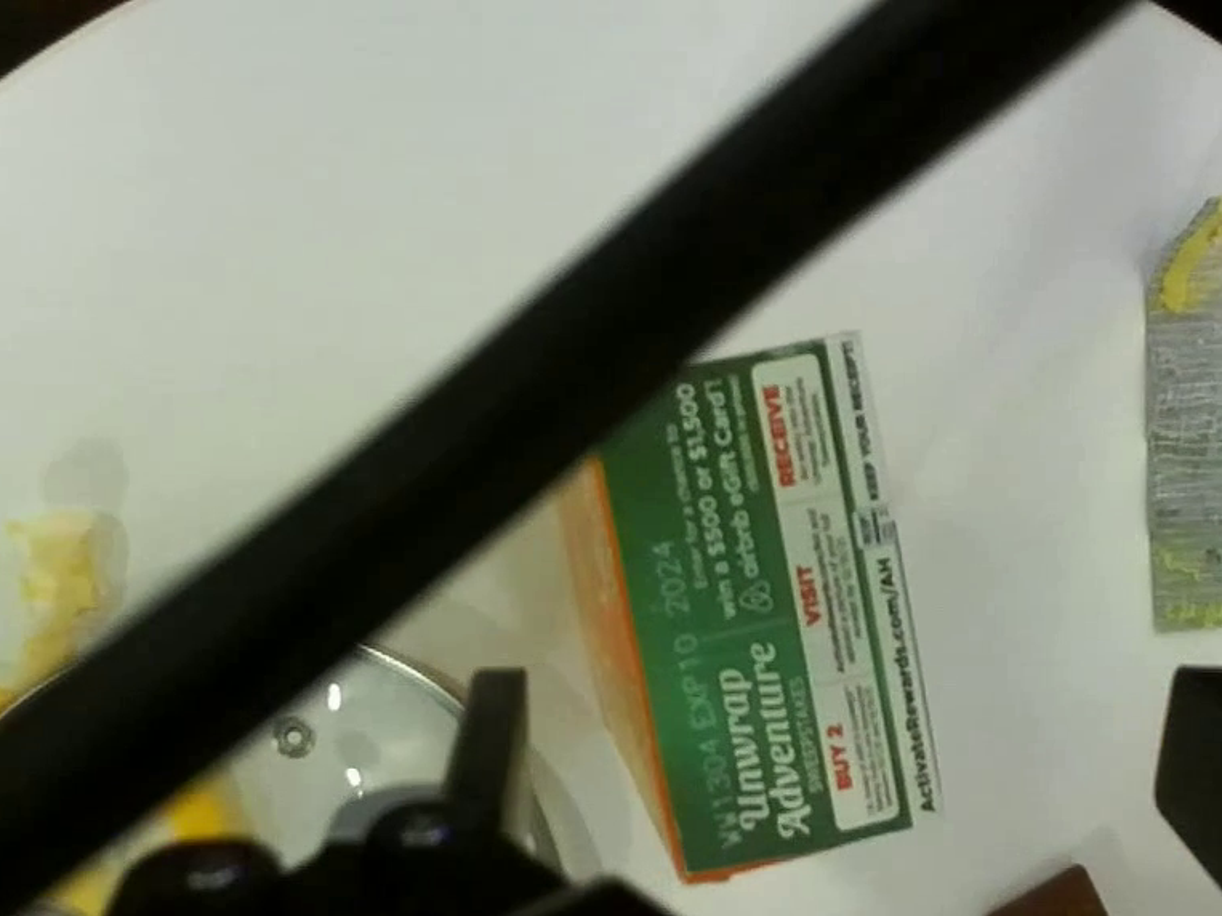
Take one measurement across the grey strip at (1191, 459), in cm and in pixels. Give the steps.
True size ~ 12.1 cm
Edge pixels: (1184, 631), (1203, 203)
Apparent size = sqrt((1203 - 1184)**2 + (631 - 203)**2) = 428 px
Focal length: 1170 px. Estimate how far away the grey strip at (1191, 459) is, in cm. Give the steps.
Distance from the camera = focal length * true size / apparent size = 1170 * 12.1 / 428 = 33.1 cm
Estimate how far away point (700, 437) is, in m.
0.20
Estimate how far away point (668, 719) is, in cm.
20.9
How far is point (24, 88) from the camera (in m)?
0.30
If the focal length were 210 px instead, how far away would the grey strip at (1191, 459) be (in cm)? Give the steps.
Distance from the camera = focal length * true size / apparent size = 210 * 12.1 / 428 = 5.9 cm
